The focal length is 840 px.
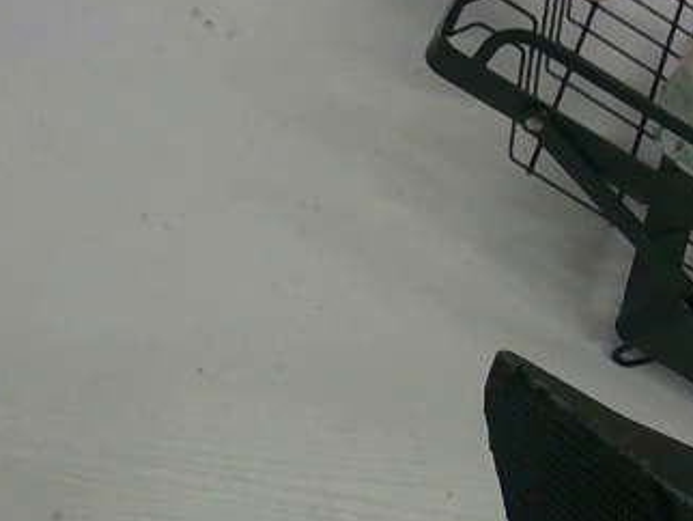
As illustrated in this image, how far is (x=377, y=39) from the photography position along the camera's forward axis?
53.3 cm

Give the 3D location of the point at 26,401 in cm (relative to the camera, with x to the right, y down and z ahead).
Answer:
(-14.6, 6.4, 37.0)

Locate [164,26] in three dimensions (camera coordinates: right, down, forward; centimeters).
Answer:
(-10.6, -13.5, 48.0)

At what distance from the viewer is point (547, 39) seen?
15.39 inches

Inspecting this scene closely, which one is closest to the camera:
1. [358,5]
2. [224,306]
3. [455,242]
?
[224,306]

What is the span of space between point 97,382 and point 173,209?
10.1cm

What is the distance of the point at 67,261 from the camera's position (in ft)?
1.322

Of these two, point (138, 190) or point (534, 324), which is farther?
point (534, 324)

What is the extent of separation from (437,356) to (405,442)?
5.2 cm

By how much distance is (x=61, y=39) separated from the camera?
45.2 centimetres

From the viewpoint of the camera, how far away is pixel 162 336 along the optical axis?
405 mm

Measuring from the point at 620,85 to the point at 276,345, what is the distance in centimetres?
20.6

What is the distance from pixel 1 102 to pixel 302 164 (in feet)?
0.544

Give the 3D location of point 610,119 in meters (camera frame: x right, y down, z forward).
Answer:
(0.167, -0.090, 0.552)

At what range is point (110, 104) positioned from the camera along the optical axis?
44.7 centimetres

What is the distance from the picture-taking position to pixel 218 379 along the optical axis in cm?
40.7

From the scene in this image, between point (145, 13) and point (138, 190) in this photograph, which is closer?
point (138, 190)

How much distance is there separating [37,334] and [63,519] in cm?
8.6

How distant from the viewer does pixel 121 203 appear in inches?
16.76

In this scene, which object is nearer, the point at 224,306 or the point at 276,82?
the point at 224,306

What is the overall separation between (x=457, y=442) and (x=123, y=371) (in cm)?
17.5

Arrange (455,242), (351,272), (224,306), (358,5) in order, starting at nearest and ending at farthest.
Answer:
1. (224,306)
2. (351,272)
3. (455,242)
4. (358,5)

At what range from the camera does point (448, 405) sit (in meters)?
0.447
